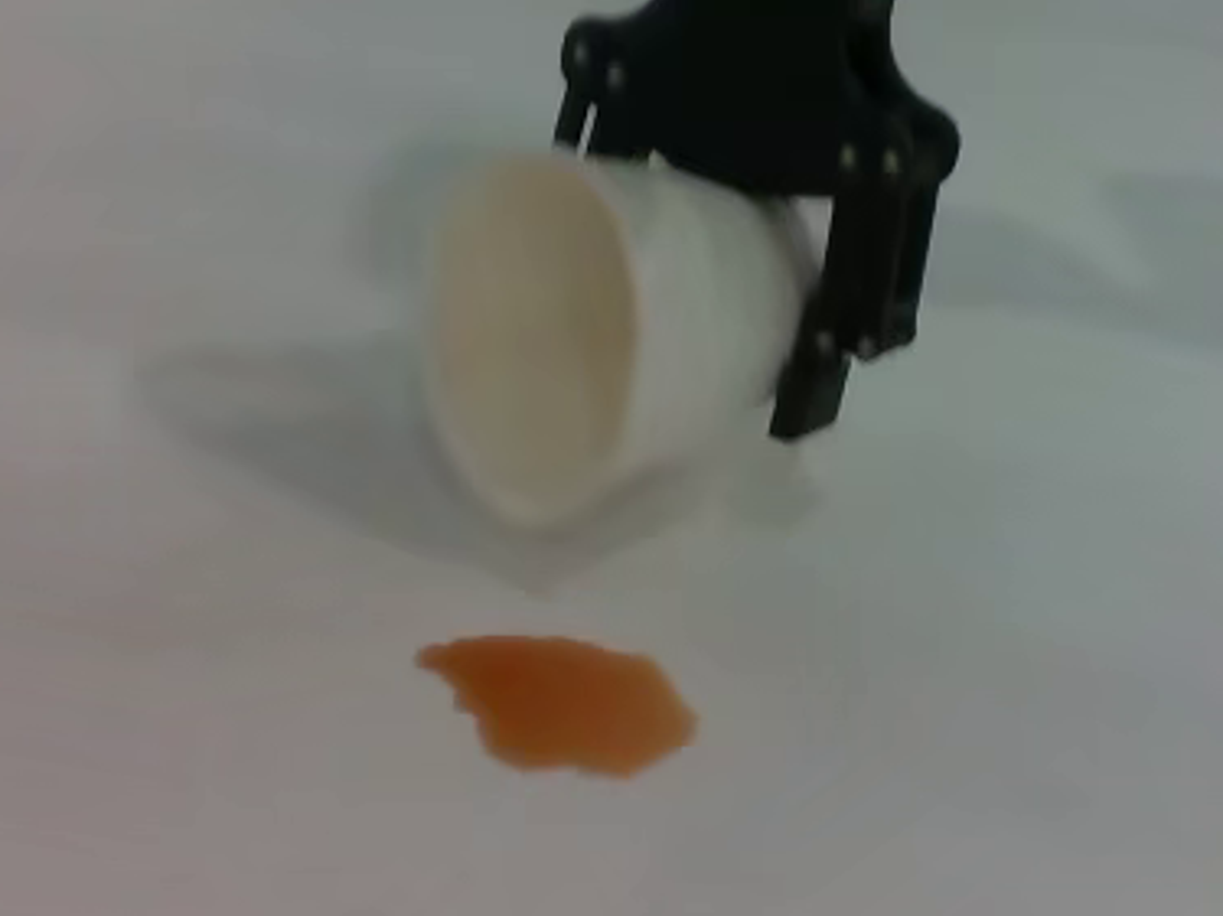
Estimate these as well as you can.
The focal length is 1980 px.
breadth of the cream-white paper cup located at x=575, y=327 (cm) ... 7.9
